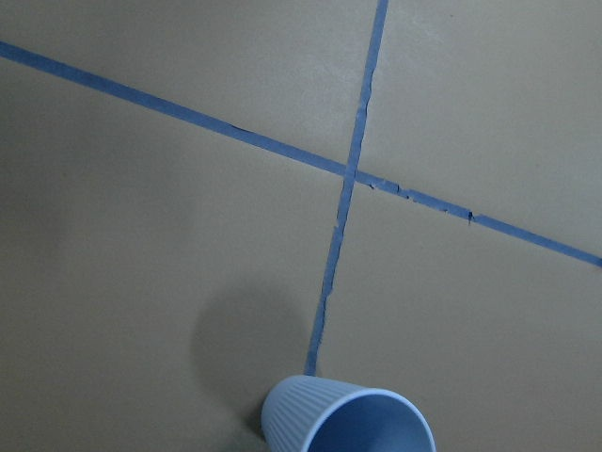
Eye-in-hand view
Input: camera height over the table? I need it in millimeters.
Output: 309
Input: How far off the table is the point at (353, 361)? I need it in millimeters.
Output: 0
